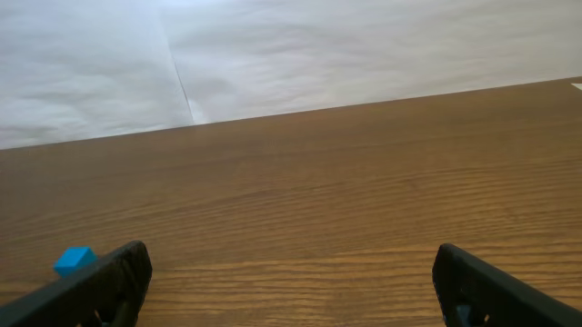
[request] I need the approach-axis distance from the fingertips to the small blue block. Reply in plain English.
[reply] The remaining forward travel before the fingers are even with the small blue block is 157 millimetres.
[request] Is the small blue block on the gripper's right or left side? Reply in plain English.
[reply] In this image, the small blue block sits on the gripper's left.
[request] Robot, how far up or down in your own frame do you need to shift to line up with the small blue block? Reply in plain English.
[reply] Measured in the wrist cam image, the small blue block's vertical distance from the end effector's aim line is 164 millimetres down.
